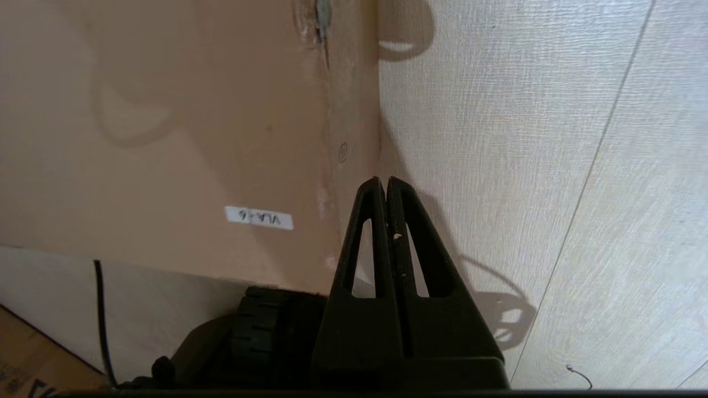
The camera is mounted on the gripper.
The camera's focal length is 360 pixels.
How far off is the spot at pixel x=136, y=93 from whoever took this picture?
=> That's 167 mm.
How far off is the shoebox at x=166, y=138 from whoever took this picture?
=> That's 177 mm.
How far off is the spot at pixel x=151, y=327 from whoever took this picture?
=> That's 783 mm.
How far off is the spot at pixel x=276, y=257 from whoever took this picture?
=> That's 208 mm.
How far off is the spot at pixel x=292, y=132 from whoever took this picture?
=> That's 159 mm.
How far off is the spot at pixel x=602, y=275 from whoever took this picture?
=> That's 383 mm.
